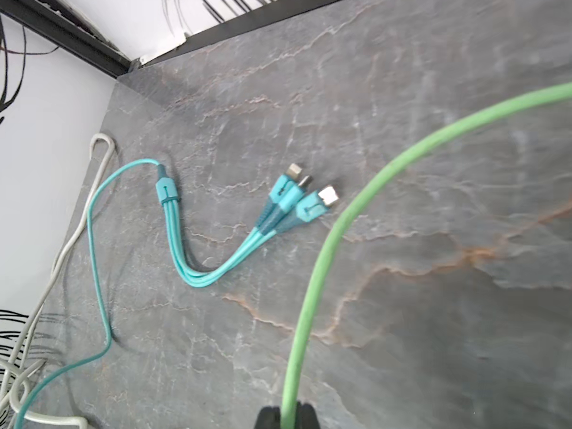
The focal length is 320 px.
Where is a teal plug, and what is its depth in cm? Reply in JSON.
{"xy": [315, 204], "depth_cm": 15.2}
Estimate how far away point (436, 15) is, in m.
0.141
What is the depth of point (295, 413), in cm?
8.9
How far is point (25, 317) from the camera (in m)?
0.511
